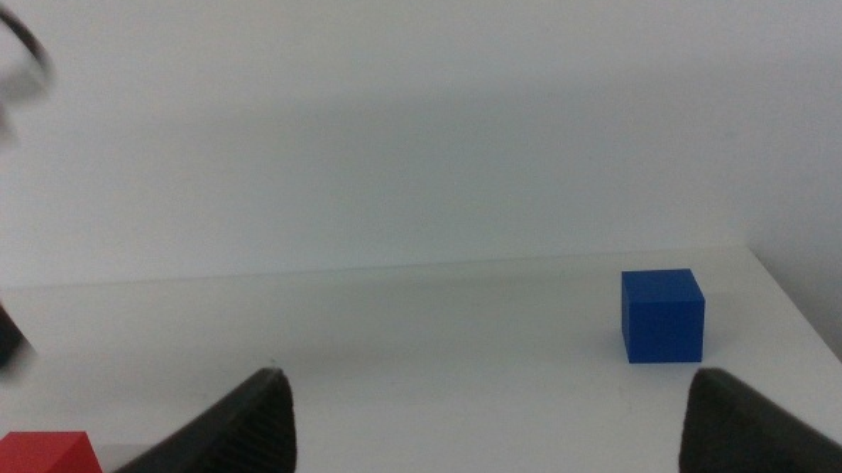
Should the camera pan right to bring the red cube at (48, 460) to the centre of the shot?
no
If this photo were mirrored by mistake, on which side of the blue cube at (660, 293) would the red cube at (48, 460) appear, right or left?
right
